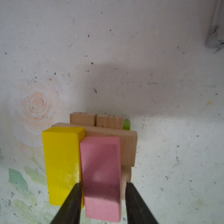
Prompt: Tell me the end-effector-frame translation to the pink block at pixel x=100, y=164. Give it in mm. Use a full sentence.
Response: My fingers reach the pink block at pixel x=100, y=164 once I move 1 mm left, 19 mm up and 5 mm forward.

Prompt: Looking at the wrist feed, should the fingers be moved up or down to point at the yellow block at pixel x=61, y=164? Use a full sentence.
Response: To be aimed dead at the yellow block at pixel x=61, y=164, I should move in my camera view up.

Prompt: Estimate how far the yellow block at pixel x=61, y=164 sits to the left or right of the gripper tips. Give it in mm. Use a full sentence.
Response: Compared with the fingertips, the yellow block at pixel x=61, y=164 sits off to the side by 31 mm left.

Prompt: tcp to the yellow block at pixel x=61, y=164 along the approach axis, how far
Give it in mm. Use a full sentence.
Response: The along-axis distance from the fingertips to the yellow block at pixel x=61, y=164 works out to 10 mm.

